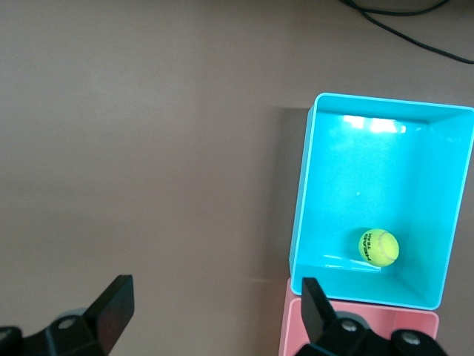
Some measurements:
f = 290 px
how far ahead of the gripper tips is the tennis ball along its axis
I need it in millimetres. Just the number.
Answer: 310
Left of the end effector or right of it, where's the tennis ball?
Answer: right
